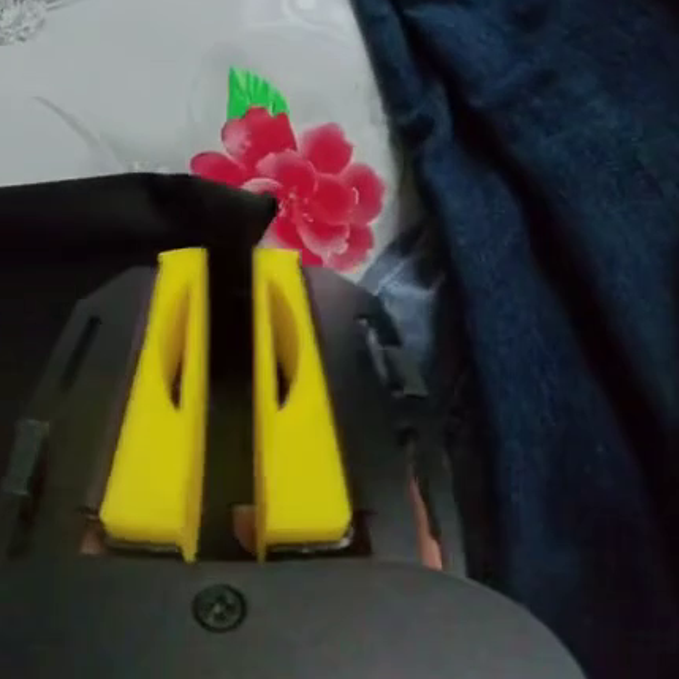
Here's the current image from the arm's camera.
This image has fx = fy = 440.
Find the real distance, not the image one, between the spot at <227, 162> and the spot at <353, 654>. approx. 6.2 in
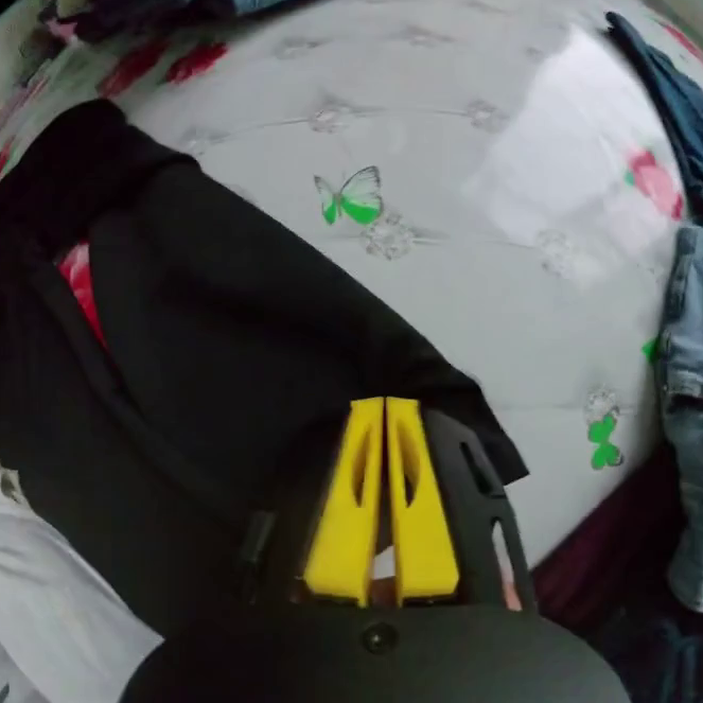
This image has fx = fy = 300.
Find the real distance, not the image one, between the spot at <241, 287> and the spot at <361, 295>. approx. 3.1 in
